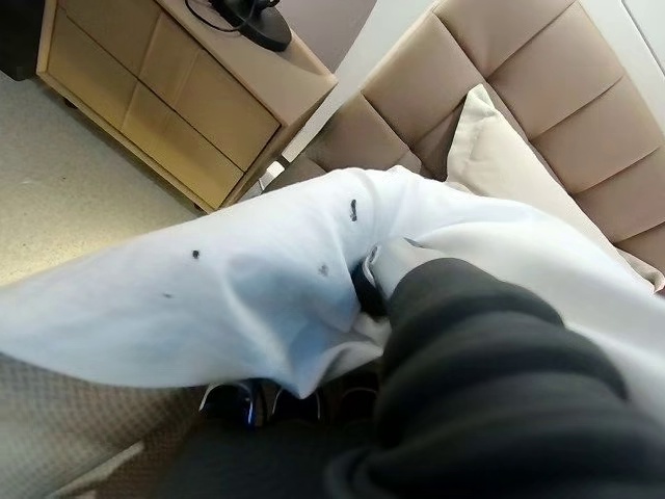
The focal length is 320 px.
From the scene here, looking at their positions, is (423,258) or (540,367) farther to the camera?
(423,258)

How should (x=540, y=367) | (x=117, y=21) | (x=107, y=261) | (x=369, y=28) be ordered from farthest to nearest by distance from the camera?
(x=369, y=28) → (x=117, y=21) → (x=107, y=261) → (x=540, y=367)

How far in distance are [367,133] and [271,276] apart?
0.720 meters

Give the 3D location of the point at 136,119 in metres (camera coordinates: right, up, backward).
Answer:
(-0.367, 0.260, -0.597)

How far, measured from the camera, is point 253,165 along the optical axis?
0.604 metres

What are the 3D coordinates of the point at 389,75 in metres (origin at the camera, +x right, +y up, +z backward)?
(0.122, 0.390, -0.684)

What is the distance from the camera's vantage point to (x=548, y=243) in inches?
3.45

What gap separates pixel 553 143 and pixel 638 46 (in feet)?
0.746

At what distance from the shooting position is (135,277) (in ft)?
0.264

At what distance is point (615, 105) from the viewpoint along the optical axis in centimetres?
65.5

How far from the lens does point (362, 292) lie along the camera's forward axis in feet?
0.328

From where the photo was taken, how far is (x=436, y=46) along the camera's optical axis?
644 mm

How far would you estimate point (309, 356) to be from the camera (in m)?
0.097

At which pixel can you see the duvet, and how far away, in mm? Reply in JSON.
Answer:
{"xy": [260, 282], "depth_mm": 86}

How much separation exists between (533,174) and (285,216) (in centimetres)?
69.5

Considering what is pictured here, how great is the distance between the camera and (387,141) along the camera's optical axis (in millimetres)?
741

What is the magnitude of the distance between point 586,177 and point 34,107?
116.6 cm

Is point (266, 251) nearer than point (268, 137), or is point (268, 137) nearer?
point (266, 251)
